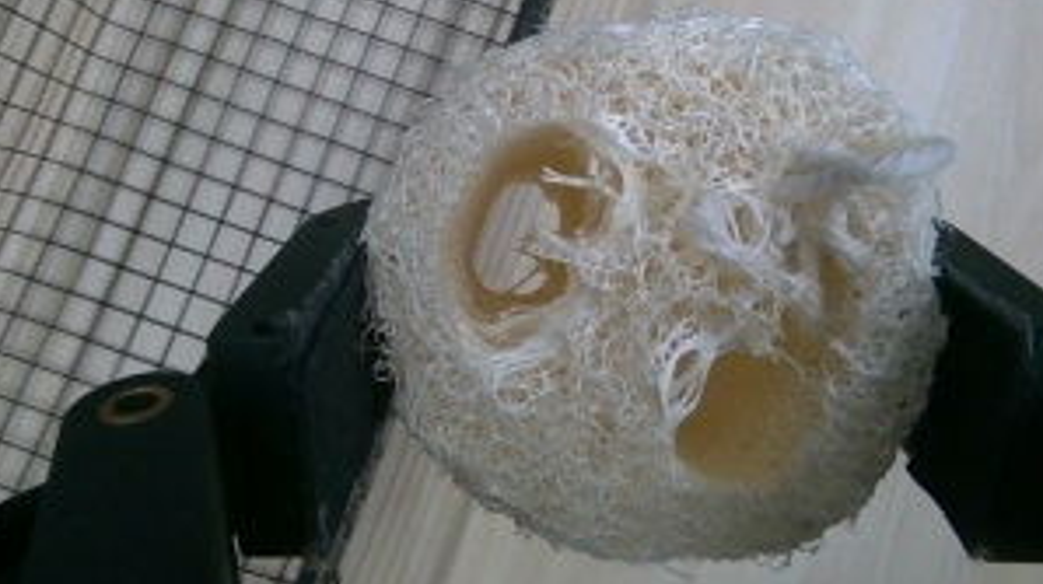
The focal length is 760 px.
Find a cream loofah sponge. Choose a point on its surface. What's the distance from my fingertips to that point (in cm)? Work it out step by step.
Where the fingertips would meet: at (618, 253), depth ≈ 11.4 cm
Cream loofah sponge: at (659, 292), depth ≈ 7.6 cm
Forward = object depth - fingertip depth = 7.6 - 11.4 = -3.8 cm
Right of the fingertips ≈ 0.1 cm
Down from the fingertips ≈ 0.1 cm
Total distance = √(forward² + right² + down²) = √((-3.8)² + 0.1² + 0.1²) = 3.8 cm
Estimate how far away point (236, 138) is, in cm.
26.4
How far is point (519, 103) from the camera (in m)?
0.079
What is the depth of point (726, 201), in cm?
7.6
